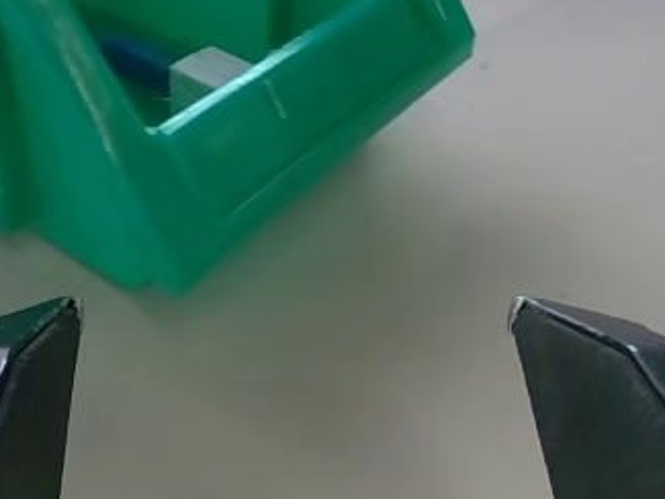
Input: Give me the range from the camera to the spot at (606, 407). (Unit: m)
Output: About 0.08 metres.
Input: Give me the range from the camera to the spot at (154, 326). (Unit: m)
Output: About 0.18 metres.
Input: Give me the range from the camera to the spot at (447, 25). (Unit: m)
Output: About 0.22 metres.
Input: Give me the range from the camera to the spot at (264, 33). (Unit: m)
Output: About 0.25 metres.
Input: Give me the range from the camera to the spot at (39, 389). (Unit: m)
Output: About 0.08 metres.
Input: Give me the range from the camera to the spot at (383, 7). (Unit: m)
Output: About 0.21 metres.
